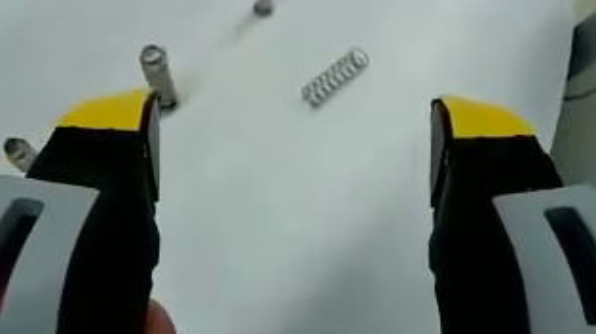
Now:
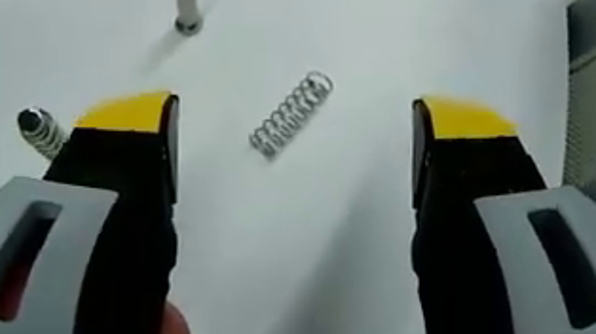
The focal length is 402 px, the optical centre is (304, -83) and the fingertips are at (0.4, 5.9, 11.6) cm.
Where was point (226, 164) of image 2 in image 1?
[278, 114]
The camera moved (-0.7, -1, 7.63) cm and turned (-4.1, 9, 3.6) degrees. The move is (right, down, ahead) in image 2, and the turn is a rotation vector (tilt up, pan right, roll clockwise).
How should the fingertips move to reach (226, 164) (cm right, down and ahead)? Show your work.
Same point in image 1: (278, 114)
Lens distortion: too large to triangulate
Depth ≈ 16.3 cm
Right of the camera ≈ -3.7 cm
Down from the camera ≈ 11.8 cm
From the fingertips = (right, down, depth) − fingertips = (-3.7, 11.8, 16.3) − (0.4, 5.9, 11.6) = (-4.1, 5.9, 4.7) cm
Would the fingertips close on that exact spot? no
